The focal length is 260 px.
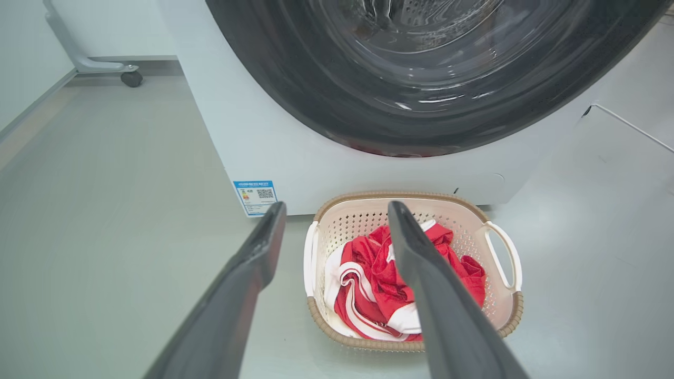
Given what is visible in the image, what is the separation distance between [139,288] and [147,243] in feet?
0.31

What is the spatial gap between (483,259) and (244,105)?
0.44 metres

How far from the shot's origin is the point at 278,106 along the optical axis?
0.34m

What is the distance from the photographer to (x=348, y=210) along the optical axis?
46.0cm

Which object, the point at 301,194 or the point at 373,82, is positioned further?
the point at 301,194

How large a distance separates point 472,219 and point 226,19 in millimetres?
448

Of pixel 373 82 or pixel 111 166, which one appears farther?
pixel 111 166

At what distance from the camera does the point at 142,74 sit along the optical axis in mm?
936

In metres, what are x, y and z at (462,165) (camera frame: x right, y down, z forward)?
(0.230, -0.067, 0.474)

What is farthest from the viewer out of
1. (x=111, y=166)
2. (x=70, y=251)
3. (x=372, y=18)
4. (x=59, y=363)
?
(x=111, y=166)

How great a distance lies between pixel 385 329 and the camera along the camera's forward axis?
42.2 centimetres

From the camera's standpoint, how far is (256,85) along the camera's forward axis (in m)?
0.32

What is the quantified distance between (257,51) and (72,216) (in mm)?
600

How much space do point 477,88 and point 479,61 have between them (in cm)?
3.3

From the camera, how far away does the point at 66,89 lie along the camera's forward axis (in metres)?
0.85

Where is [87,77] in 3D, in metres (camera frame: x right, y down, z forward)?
(-0.929, -0.462, 0.904)

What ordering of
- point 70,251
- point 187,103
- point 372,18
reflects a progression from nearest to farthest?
point 372,18
point 70,251
point 187,103

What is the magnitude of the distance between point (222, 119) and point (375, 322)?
39.5 cm

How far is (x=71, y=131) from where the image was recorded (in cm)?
70.7

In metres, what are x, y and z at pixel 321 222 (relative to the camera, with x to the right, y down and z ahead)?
(-0.025, 0.035, 0.426)

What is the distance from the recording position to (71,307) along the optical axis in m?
0.43

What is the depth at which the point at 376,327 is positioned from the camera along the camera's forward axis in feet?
1.39
